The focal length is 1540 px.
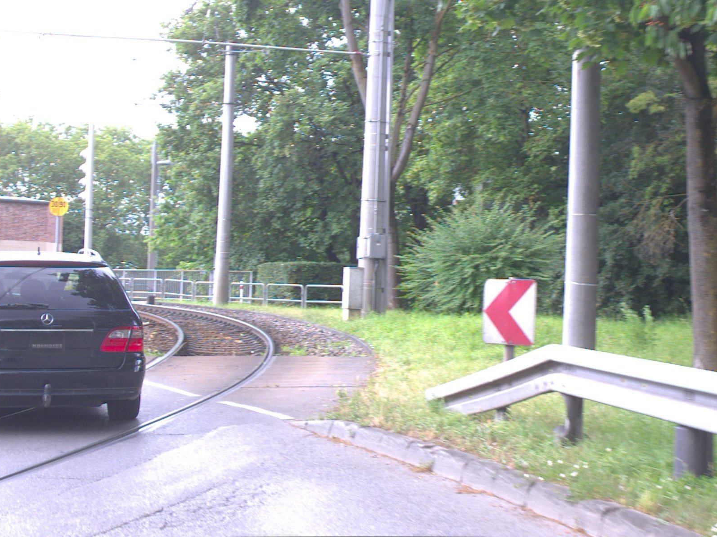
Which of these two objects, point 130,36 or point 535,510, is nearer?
point 535,510

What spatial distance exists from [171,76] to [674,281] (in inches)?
840

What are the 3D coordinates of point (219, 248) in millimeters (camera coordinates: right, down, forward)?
(-4911, -712, 54310)

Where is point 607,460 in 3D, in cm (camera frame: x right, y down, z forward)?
(149, 114, 917)

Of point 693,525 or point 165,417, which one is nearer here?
point 693,525

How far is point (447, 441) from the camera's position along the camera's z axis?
1070cm

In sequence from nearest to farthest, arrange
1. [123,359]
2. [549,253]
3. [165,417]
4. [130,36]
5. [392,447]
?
[392,447], [123,359], [165,417], [549,253], [130,36]

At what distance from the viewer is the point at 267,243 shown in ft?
170

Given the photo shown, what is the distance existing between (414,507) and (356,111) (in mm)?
39488

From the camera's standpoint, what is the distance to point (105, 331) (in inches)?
466

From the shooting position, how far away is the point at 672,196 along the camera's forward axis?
3655 centimetres

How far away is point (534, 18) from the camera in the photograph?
16.4 m

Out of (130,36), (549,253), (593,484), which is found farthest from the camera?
(130,36)

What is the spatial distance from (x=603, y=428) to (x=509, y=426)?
0.69 m

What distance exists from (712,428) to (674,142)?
31.7 metres

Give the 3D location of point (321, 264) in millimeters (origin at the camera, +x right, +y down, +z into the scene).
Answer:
(-1217, -134, 50136)

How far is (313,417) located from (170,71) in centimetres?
3974

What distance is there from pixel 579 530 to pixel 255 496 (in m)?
2.20

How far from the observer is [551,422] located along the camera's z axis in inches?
445

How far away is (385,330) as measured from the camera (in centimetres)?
2637

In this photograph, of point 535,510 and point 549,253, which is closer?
point 535,510

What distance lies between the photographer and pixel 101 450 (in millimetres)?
11300

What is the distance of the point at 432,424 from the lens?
11.6 m
